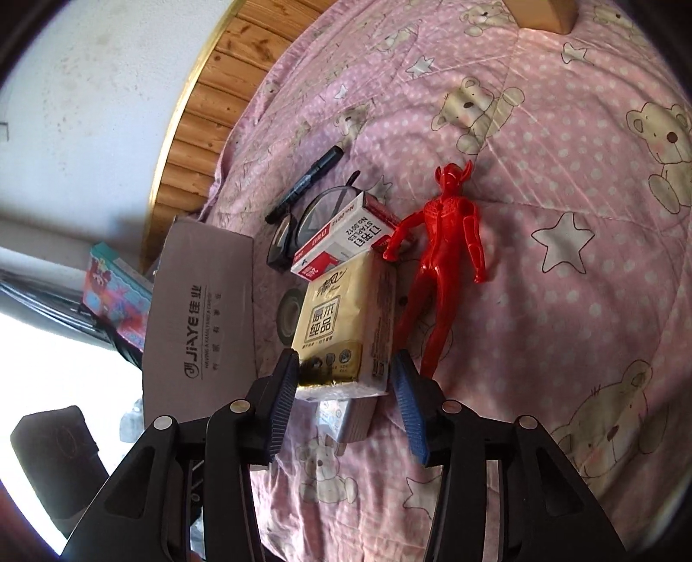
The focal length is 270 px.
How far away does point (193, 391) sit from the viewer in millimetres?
213

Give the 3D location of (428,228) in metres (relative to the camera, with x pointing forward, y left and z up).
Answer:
(0.124, -0.042, 0.029)

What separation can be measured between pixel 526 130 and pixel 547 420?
0.441 ft

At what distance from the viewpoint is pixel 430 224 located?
12.0 cm

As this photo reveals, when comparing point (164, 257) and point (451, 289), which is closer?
point (451, 289)

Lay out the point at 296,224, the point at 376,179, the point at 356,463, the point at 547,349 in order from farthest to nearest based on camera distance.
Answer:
the point at 296,224, the point at 376,179, the point at 356,463, the point at 547,349

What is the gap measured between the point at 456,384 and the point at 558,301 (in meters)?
0.058

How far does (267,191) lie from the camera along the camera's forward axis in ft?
1.170

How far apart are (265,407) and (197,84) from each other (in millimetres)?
679

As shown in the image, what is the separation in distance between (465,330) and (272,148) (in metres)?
0.414

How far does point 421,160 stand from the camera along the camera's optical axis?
0.486 ft

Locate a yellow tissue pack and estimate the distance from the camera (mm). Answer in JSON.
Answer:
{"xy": [342, 320], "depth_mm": 123}

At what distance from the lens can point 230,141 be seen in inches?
22.35

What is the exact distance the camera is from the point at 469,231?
10.5 centimetres

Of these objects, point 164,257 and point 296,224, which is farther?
point 164,257

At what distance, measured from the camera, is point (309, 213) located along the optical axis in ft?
0.661

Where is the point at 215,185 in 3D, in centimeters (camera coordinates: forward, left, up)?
(66.7, 36.8, 29.3)

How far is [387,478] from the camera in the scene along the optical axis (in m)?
0.118
